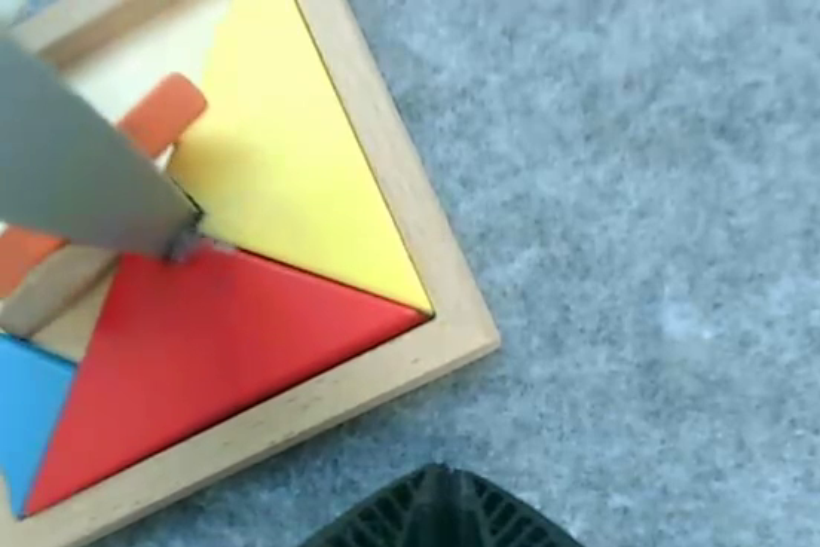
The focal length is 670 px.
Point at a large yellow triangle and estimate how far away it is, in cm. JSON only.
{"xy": [275, 167], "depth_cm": 14.2}
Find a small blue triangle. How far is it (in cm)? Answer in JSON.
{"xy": [34, 378], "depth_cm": 14.5}
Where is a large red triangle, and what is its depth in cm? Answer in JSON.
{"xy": [199, 338], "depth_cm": 14.0}
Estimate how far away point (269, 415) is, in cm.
13.6
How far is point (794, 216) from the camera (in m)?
0.133
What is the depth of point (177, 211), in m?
0.131
